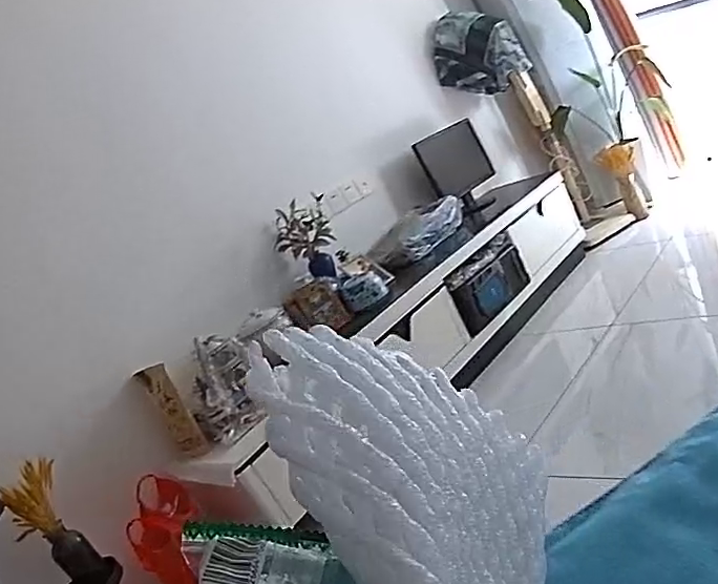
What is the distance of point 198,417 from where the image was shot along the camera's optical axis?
5.741 feet

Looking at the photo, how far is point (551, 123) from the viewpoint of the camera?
2.970 meters

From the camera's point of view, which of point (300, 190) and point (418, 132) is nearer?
point (300, 190)

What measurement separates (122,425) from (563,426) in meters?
1.204

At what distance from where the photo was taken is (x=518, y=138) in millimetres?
3117

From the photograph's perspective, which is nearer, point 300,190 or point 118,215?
point 118,215

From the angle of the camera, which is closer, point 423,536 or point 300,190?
point 423,536

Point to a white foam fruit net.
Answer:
[417,481]

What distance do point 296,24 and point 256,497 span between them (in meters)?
1.781

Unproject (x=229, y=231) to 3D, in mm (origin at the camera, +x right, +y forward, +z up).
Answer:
(-407, 2026, 203)

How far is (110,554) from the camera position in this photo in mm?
1545

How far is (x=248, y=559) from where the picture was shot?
17.2 cm

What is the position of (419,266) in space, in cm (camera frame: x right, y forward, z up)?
(20.6, 224.8, 9.1)

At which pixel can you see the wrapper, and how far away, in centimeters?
(259, 576), 16.9 centimeters

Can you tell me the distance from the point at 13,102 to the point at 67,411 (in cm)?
91.9

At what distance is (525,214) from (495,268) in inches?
14.65

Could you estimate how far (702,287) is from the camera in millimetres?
2011

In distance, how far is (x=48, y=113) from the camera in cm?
171.5

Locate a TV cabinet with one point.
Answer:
(490, 271)

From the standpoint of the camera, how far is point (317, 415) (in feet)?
0.407
